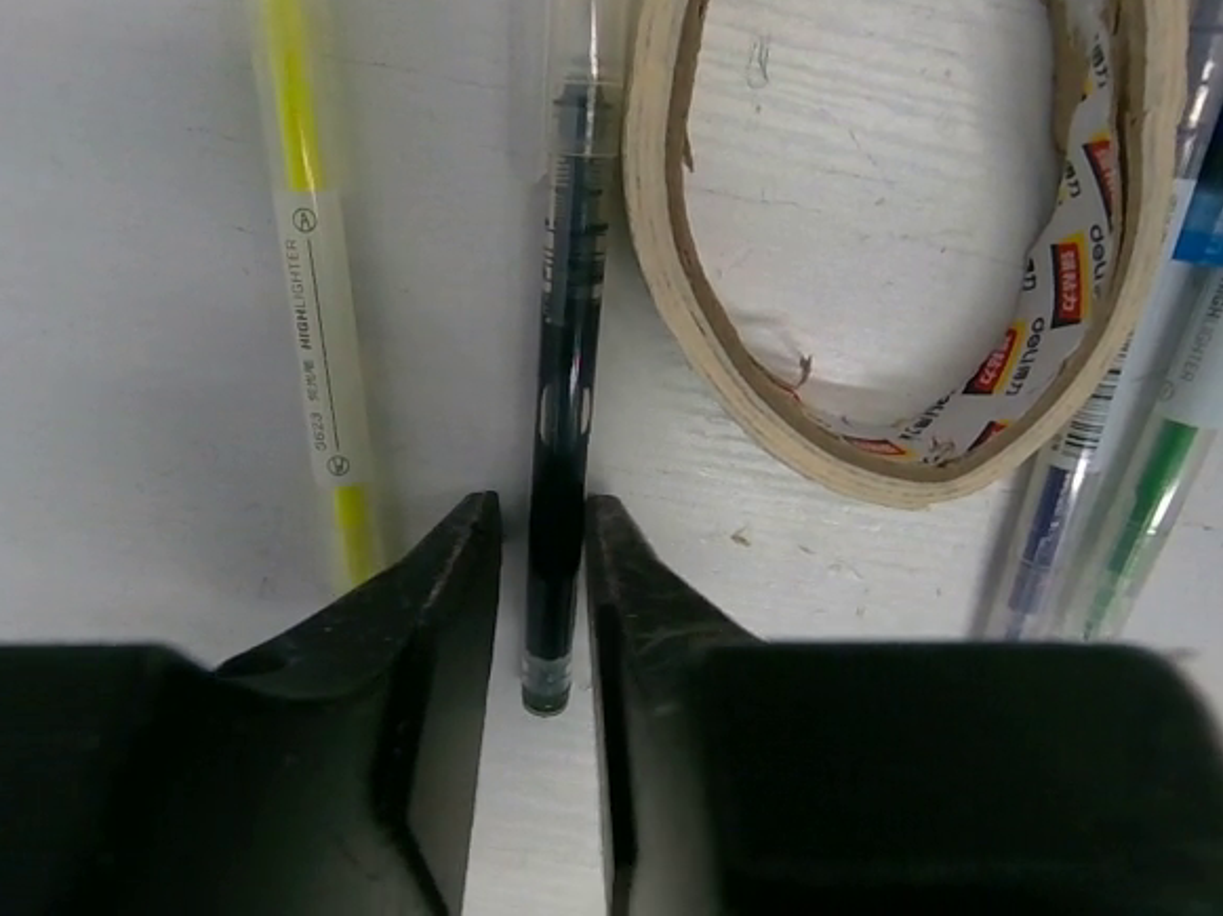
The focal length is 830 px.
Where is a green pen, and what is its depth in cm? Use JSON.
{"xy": [1215, 356], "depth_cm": 13.7}
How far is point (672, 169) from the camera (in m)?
0.118
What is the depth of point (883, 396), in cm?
14.1
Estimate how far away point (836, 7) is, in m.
0.121
